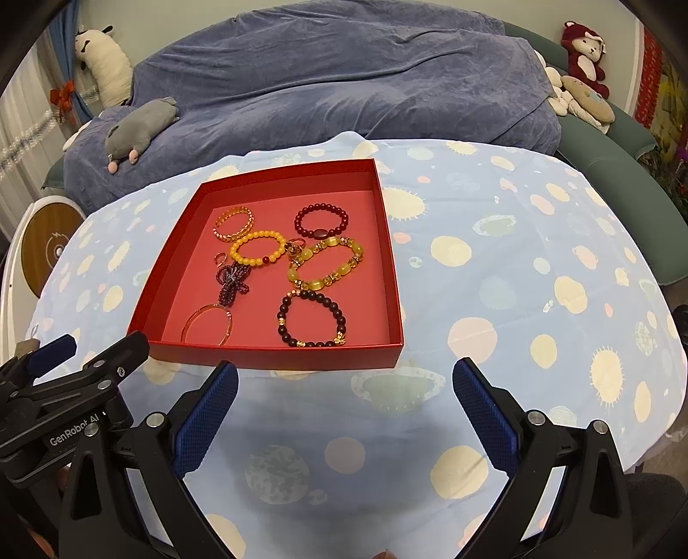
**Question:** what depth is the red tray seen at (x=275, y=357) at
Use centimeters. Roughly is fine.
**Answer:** 19

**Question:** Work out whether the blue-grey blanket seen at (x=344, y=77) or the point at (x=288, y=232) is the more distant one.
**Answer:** blue-grey blanket seen at (x=344, y=77)

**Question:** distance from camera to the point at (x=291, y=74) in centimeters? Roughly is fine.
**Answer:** 89

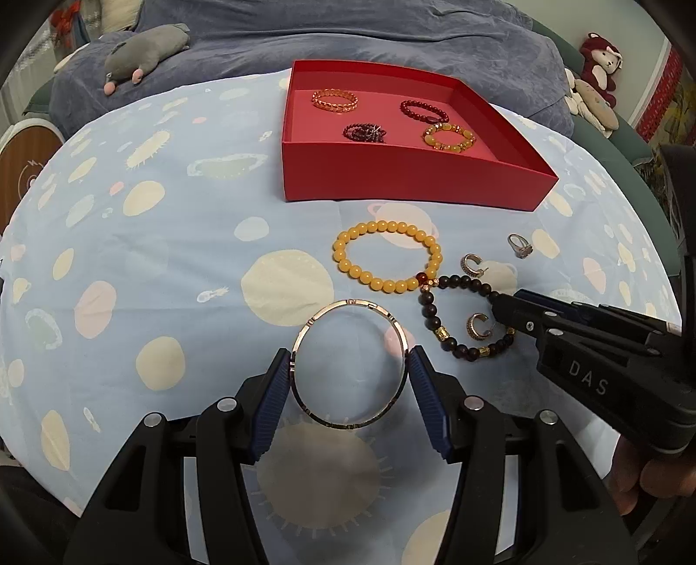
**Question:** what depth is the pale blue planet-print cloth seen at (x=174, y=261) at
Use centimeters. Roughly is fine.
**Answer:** 15

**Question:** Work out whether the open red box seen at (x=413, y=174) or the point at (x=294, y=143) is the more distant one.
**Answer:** open red box seen at (x=413, y=174)

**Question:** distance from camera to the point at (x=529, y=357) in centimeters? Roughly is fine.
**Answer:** 15

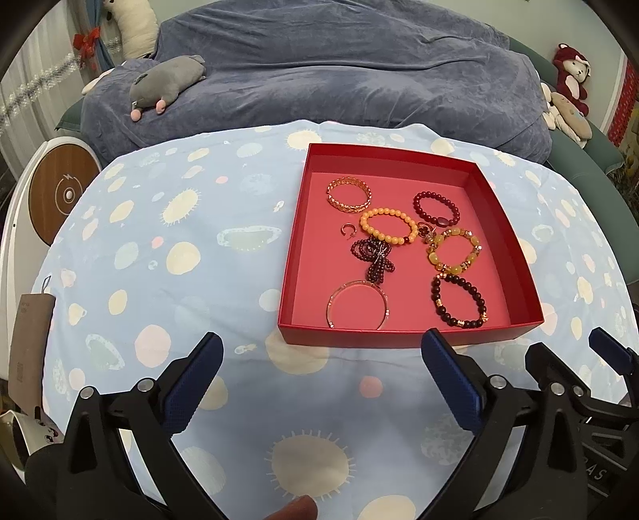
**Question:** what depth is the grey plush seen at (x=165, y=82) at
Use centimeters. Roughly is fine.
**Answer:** 65

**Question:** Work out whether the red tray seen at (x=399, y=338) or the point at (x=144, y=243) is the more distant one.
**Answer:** point at (x=144, y=243)

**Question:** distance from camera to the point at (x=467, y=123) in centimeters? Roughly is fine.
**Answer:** 73

